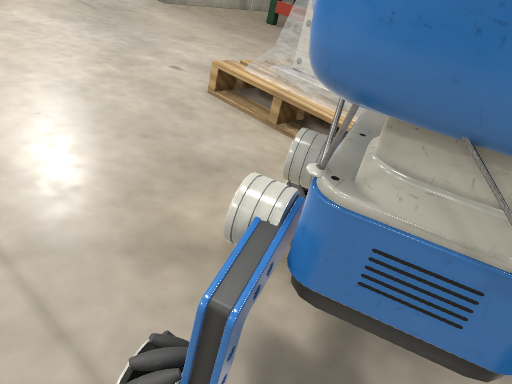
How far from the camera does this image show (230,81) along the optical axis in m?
1.611

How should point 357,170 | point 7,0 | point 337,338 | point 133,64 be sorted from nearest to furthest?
1. point 357,170
2. point 337,338
3. point 133,64
4. point 7,0

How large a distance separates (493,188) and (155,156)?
0.905 metres

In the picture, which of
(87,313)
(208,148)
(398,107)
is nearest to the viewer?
(398,107)

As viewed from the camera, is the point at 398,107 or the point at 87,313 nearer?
the point at 398,107

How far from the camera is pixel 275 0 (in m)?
3.344

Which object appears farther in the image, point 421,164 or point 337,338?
point 337,338

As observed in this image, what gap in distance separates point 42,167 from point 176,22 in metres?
2.043

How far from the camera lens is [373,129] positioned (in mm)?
544

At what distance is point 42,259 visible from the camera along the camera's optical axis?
2.262 feet

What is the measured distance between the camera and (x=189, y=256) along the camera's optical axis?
2.531ft

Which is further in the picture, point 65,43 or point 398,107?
point 65,43

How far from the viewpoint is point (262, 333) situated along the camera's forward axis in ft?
2.140

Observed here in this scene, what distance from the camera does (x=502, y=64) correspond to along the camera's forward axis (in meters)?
0.235

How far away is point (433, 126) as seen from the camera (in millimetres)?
276

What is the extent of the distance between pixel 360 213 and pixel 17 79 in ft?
4.382

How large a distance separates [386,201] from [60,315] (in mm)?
496

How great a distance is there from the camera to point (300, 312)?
2.323 feet

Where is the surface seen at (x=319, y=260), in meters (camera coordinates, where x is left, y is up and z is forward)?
(-0.061, -0.066, 0.400)

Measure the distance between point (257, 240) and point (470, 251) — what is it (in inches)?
7.72

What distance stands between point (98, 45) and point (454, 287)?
1.879m

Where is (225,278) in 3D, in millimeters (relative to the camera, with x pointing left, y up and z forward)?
(29, -82, 396)

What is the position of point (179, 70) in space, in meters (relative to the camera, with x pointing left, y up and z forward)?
(0.327, 0.519, 1.780)
